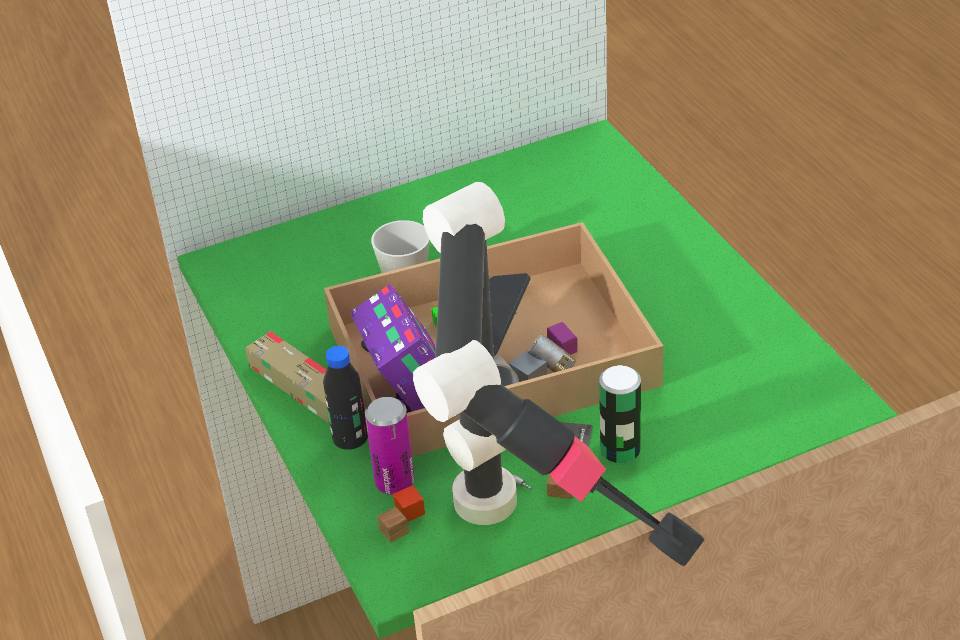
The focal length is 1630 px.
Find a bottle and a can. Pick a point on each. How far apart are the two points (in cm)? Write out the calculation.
Bottle: pixel (344, 400), depth ≈ 214.7 cm
Can: pixel (620, 414), depth ≈ 209.3 cm
Offset in the image plane ≈ 35.9 cm
Depth offset = 214.7 − 209.3 = 5.4 cm
Straight-line distance = √(offset in the image plane² + depth offset²) = √(35.9² + 5.4²) = 36.3 cm
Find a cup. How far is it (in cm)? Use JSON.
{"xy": [400, 245], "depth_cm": 246.9}
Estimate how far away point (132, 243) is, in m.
4.107
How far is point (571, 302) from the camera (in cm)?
240.8
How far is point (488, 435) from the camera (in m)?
2.007
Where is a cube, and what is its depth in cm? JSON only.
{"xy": [393, 524], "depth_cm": 206.1}
